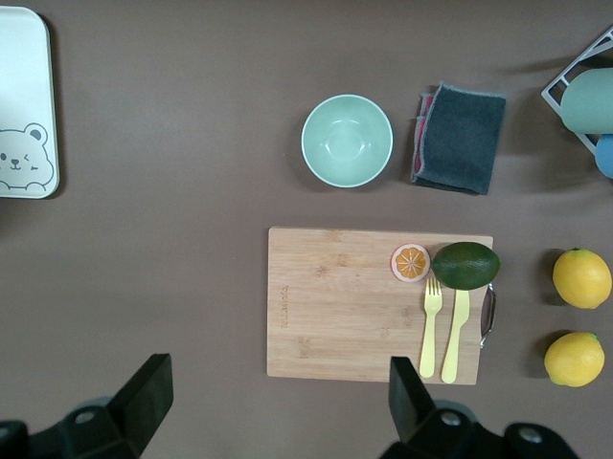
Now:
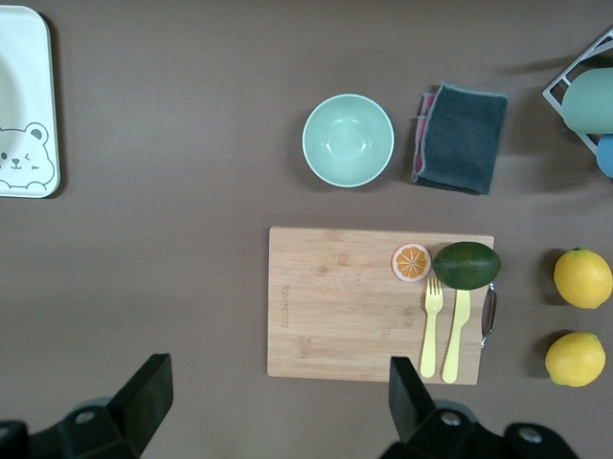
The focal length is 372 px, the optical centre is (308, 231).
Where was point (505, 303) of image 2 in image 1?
[504, 303]
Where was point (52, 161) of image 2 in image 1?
[51, 161]
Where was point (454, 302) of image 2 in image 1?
[453, 302]
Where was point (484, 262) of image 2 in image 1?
[483, 262]
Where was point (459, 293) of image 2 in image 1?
[458, 293]
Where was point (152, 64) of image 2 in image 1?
[151, 65]
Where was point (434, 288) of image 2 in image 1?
[433, 288]
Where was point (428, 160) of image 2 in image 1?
[427, 160]
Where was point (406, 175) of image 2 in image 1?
[405, 175]
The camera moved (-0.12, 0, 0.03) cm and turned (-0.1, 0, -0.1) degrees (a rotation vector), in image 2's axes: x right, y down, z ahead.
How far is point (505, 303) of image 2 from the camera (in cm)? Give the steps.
Match in image 1: (504, 303)
Lens distortion: small
Corrected for the turn = (504, 303) rotated by (0.1, 0, 0.1) degrees = (504, 303)
Parallax in x = 504 - 505 = -1 px, too small to triangulate
Depth by eye ≈ 56.0 cm
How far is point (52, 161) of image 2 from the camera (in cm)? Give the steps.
Match in image 1: (51, 161)
Lens distortion: small
Corrected for the turn = (51, 161) rotated by (0.1, 0, 0.1) degrees = (51, 160)
Parallax in x = 51 - 52 = -1 px, too small to triangulate
Depth by eye ≈ 55.3 cm
